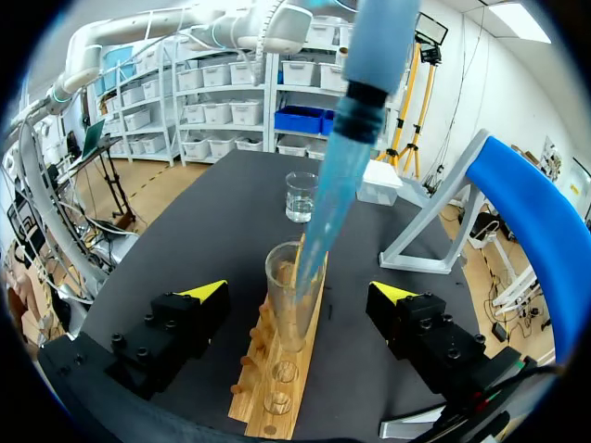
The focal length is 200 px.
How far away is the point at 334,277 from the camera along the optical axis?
0.30 metres

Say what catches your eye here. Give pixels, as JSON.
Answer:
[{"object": "clear glass test tube", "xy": [285, 290]}]

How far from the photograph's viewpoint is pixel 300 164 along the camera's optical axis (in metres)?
0.59

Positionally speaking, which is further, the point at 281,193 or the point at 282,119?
the point at 282,119

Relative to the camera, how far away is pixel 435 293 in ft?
0.88

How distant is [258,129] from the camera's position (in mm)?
1711

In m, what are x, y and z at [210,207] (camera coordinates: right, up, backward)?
(-0.192, 0.031, -0.410)

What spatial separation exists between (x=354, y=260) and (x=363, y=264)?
16 mm

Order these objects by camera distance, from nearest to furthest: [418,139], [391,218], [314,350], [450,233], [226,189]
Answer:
1. [314,350]
2. [391,218]
3. [226,189]
4. [450,233]
5. [418,139]

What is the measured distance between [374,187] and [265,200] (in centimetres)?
25.6

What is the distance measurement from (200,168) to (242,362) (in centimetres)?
238.4

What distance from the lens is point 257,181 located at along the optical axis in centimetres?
50.3

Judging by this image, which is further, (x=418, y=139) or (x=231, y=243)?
(x=418, y=139)

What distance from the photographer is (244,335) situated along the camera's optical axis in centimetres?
21.9

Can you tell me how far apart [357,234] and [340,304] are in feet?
0.53

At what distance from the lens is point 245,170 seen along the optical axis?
0.55 meters

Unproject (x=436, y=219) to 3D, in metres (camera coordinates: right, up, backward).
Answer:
(0.380, 0.003, -0.430)

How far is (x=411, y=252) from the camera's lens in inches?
13.50
